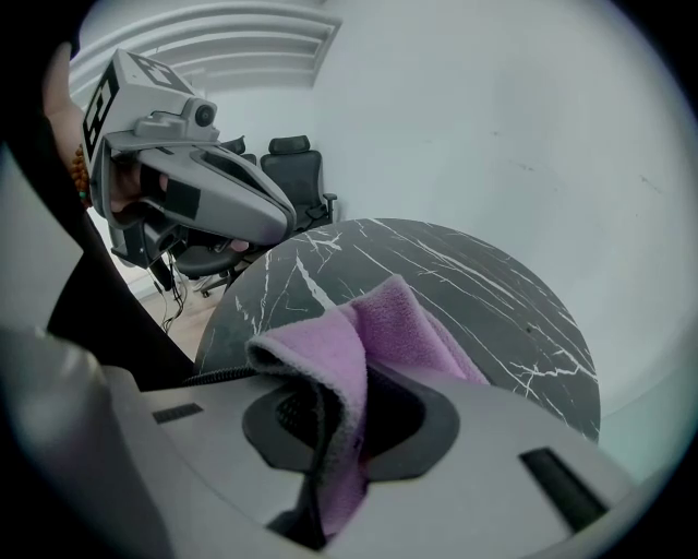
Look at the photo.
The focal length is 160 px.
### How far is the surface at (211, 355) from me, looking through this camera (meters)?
It's roughly 0.176 meters from the lens.

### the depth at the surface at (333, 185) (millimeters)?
1246 millimeters.

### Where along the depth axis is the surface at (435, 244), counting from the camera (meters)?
0.435 meters, roughly.

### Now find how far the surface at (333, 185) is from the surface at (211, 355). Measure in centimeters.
Roughly 138.0 centimeters.

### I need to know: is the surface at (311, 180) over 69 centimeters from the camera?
Yes.

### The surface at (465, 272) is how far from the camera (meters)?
Somewhere near 0.335 meters.

